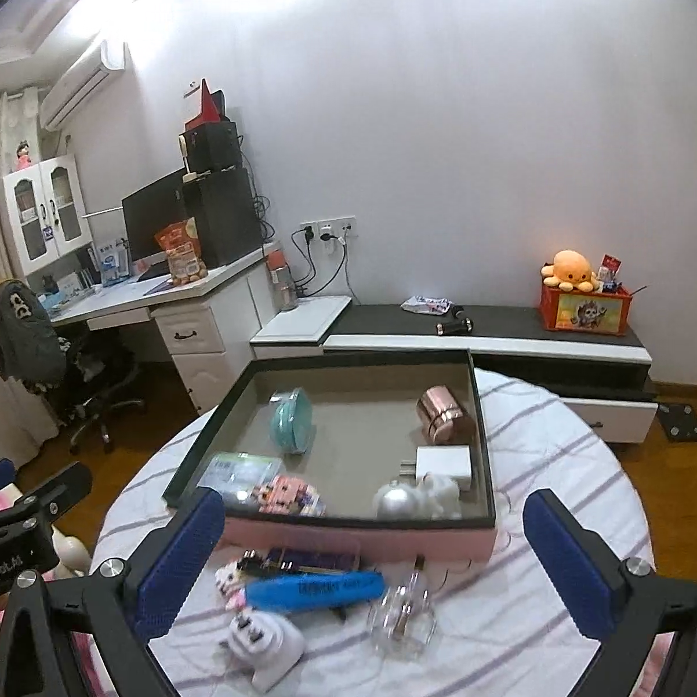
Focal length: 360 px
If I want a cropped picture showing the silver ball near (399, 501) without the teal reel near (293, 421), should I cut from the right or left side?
left
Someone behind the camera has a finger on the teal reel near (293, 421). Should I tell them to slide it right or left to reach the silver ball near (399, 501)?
right
